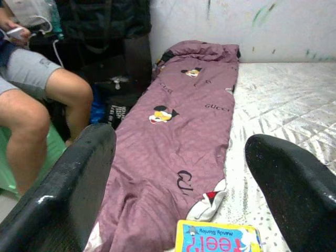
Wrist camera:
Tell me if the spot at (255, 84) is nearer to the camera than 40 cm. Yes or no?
no
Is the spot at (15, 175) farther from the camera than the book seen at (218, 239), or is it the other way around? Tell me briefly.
The spot at (15, 175) is further away.
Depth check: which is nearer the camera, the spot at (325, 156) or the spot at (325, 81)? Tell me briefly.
The nearer one is the spot at (325, 156).
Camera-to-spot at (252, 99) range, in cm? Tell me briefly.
Roughly 92.9 cm.
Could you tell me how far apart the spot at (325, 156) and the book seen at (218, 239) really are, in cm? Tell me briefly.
Around 40.7 cm, point to point.
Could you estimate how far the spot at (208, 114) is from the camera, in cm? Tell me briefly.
Its depth is about 81.5 cm.
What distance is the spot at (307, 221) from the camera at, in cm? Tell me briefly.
About 6.3 cm.
